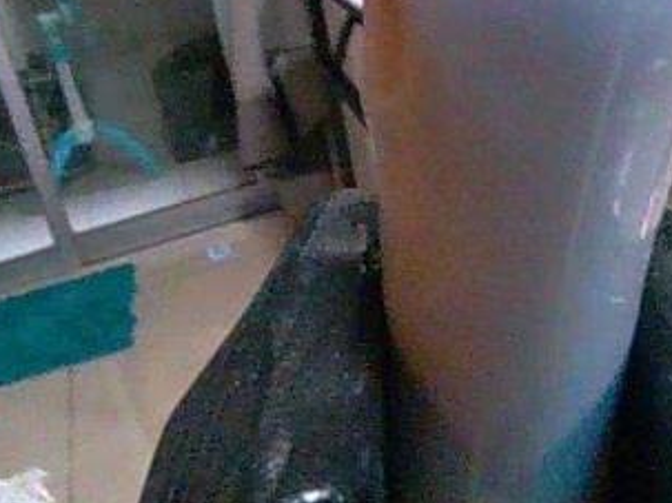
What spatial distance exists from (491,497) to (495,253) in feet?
0.078

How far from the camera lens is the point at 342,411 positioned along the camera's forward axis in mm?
63

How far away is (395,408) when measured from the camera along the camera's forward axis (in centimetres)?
7.3

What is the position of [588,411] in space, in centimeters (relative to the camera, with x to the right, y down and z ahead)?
(1.9, 1.2, 6.7)

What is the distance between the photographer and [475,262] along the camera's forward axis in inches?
2.38

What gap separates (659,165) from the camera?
5.9 centimetres

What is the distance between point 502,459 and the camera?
7.1cm

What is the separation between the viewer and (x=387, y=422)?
0.074 m

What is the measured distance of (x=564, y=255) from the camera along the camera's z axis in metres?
0.059

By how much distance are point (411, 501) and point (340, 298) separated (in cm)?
1.9

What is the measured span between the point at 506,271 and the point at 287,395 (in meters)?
0.017

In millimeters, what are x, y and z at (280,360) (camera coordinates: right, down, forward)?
(-4, 8, 67)

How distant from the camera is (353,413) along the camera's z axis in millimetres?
64

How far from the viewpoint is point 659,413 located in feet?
0.213

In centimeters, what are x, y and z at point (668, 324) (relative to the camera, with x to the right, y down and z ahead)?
(2.5, 0.6, 6.8)
